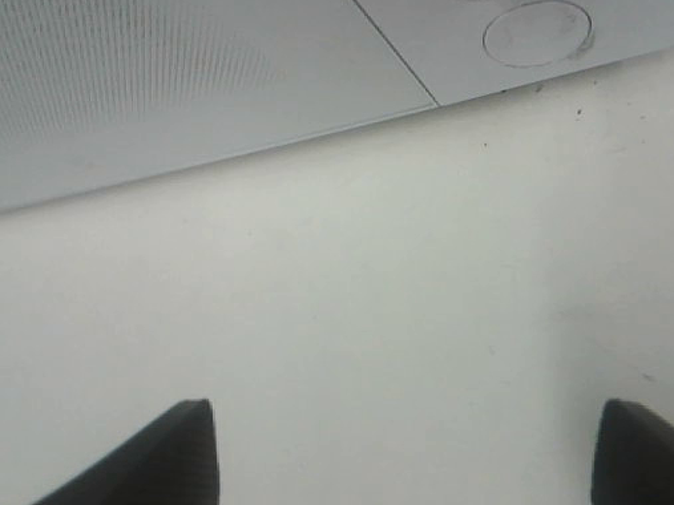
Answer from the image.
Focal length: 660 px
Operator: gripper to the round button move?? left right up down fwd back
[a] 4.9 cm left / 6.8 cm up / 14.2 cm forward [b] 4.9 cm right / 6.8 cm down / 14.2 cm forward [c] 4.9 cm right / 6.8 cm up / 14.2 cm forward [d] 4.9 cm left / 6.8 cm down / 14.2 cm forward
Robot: [c] 4.9 cm right / 6.8 cm up / 14.2 cm forward
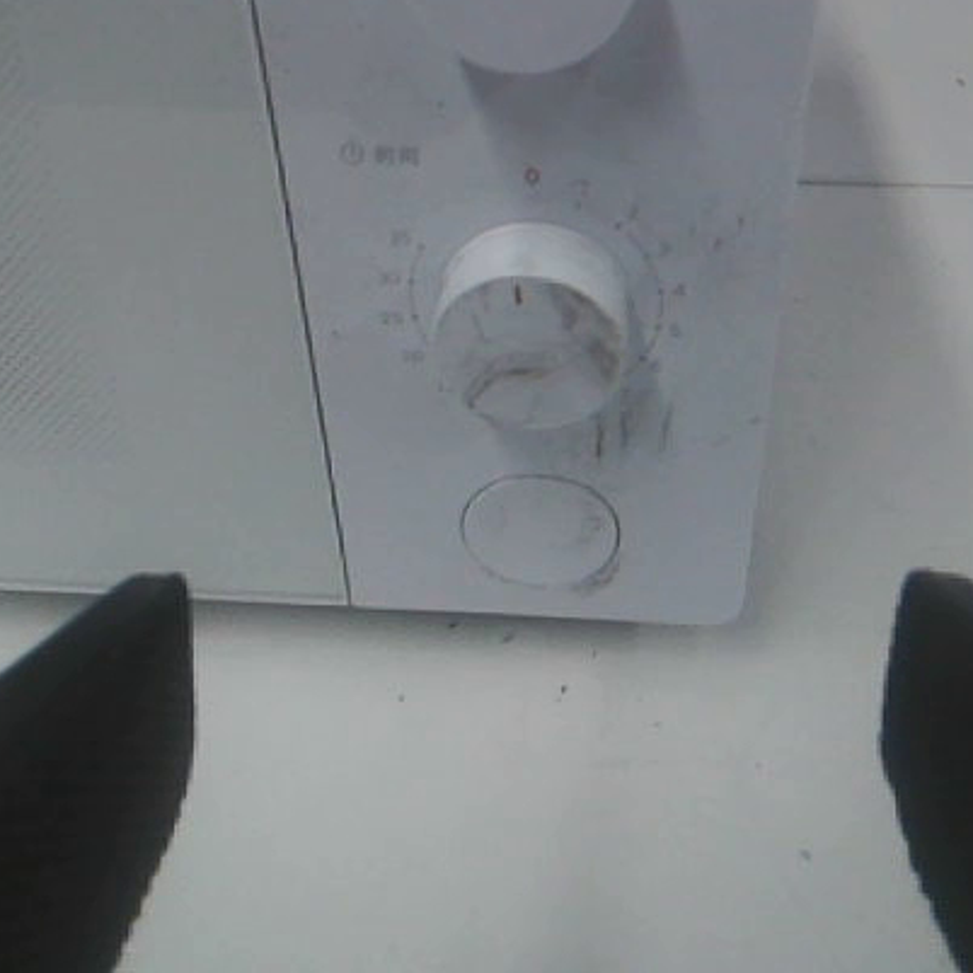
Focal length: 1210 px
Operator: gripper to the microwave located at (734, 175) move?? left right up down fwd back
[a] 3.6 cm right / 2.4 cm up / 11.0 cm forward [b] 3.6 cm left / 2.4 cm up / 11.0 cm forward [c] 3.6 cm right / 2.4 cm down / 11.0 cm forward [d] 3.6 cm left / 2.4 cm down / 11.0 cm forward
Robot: [a] 3.6 cm right / 2.4 cm up / 11.0 cm forward
